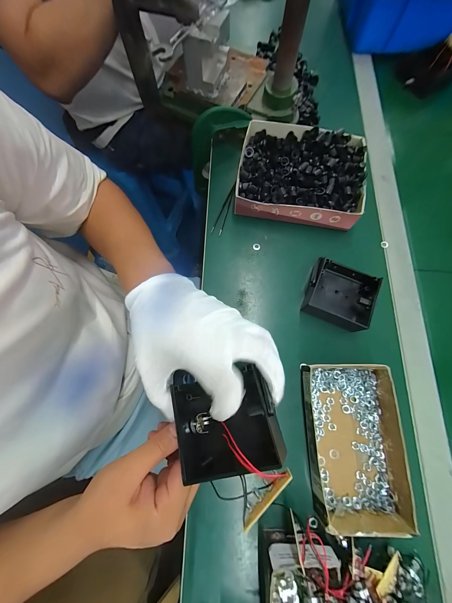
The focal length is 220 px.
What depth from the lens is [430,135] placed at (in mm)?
546

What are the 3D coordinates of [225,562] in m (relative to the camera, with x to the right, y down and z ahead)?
(-0.001, 0.309, 0.260)

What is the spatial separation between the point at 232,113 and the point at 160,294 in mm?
352

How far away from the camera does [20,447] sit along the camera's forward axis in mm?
211

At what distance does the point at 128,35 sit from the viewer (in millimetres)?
366

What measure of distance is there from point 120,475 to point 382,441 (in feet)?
1.027

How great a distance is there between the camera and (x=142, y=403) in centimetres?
39.5

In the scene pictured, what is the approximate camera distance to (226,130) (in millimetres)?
396

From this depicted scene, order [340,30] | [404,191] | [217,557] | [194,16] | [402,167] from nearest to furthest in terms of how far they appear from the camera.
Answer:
1. [217,557]
2. [194,16]
3. [340,30]
4. [402,167]
5. [404,191]

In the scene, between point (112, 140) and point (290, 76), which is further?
point (112, 140)

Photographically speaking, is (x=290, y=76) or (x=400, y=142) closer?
(x=290, y=76)

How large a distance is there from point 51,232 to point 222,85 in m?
0.376

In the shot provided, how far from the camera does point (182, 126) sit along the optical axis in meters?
0.469

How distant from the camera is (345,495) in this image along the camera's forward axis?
0.273m

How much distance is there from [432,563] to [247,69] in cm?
77.8

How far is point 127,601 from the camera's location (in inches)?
10.07

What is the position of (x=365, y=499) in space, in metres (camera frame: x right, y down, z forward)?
(0.172, 0.244, 0.271)

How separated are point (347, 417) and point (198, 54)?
581 mm

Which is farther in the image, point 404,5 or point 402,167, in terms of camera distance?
point 402,167

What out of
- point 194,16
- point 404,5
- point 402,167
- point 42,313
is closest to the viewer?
point 42,313

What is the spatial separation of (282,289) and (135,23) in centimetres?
48.4

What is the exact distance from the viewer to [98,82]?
50.4 centimetres

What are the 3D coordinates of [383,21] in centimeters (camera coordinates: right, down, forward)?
(30.2, -53.7, 42.1)
